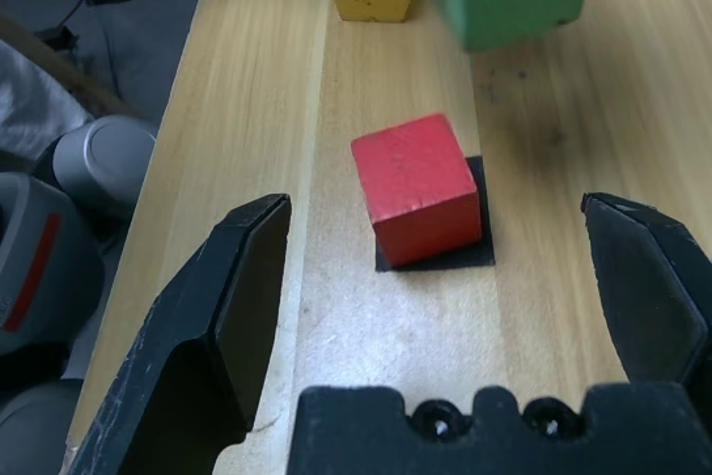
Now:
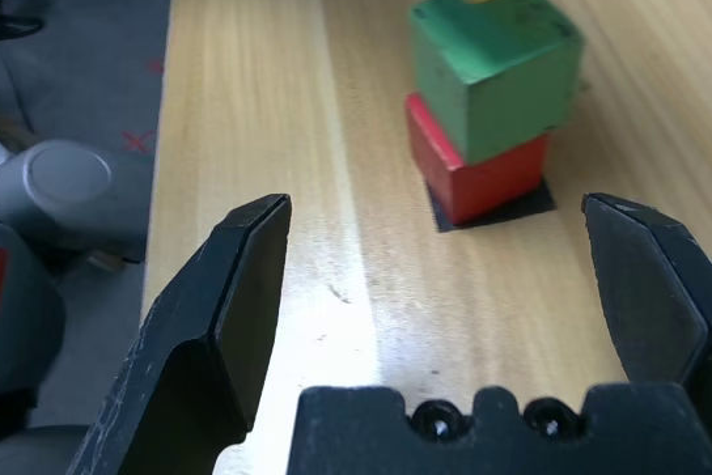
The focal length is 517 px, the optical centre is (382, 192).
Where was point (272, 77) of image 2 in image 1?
[265, 94]
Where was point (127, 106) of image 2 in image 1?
hidden
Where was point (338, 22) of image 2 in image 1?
[337, 44]
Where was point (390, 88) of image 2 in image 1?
[369, 117]
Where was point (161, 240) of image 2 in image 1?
[136, 240]
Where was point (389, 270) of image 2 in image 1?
[322, 300]
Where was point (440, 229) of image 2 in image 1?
[379, 267]
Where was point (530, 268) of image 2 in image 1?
[452, 320]
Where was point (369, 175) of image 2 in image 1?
[328, 204]
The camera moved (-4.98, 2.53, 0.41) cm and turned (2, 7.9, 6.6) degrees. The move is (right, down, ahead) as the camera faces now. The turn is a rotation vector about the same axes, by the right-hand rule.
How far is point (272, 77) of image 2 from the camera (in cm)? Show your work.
In image 1: (265, 94)
Lens distortion: small
Corrected for the turn = (265, 94) rotated by (-2, -7.9, -6.6) degrees = (178, 128)
Disparity in x = 178 − 272 = -94 px
Pixels from centre = 178 − 382 = -204 px
Depth = (focal length × move right − pixels from centre × move ahead) ÷ disparity = (517 × (-4.98) − (-204) × 0.41) ÷ (-94) = (-2574.66 − (-83.64)) ÷ (-94) = -2491.02 ÷ (-94) = 26.5 cm
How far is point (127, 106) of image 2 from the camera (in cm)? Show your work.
In image 1: hidden, so can't triangulate
Depth by eye ≈ 148.8 cm
